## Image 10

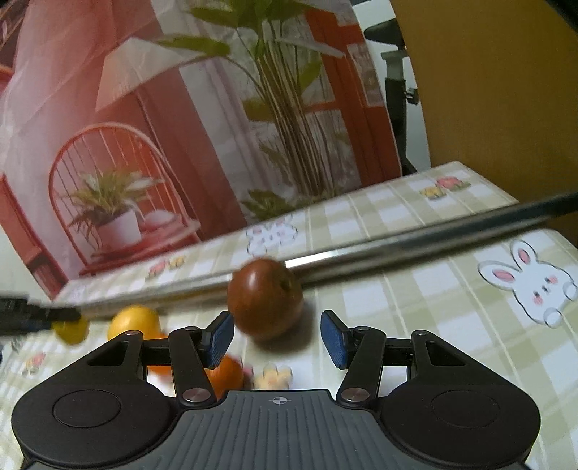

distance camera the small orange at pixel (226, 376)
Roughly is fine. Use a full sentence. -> From the viewpoint of this photo, the small orange at pixel (226, 376) is 17 centimeters away.
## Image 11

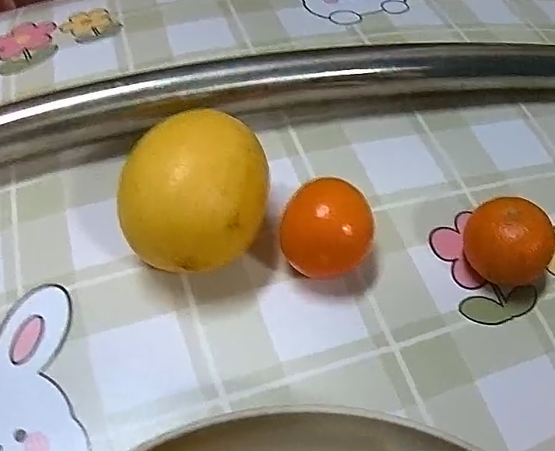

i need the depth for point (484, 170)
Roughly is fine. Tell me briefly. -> The camera depth at point (484, 170) is 27 centimeters.
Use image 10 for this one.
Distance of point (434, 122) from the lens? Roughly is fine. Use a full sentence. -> From where the picture was taken, point (434, 122) is about 36 centimeters away.
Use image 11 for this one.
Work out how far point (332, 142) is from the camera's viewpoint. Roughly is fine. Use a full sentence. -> Seen from the camera, point (332, 142) lies at a depth of 27 centimeters.
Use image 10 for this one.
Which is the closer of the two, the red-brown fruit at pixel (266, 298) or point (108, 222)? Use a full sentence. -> When the red-brown fruit at pixel (266, 298) and point (108, 222) are compared by distance to the camera, the closer is the red-brown fruit at pixel (266, 298).
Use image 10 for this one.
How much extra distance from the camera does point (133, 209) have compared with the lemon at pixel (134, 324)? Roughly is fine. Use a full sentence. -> Along the optical axis, point (133, 209) lies beyond the lemon at pixel (134, 324) by 37 centimeters.
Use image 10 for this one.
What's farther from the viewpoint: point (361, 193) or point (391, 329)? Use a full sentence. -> In terms of distance to the camera, between point (361, 193) and point (391, 329) the larger belongs to point (361, 193).
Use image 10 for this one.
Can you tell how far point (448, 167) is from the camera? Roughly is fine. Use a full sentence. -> From where the picture was taken, point (448, 167) is about 35 centimeters away.
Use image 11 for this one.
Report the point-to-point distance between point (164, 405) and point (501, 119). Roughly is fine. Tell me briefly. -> The distance separating point (164, 405) and point (501, 119) is roughly 22 centimeters.
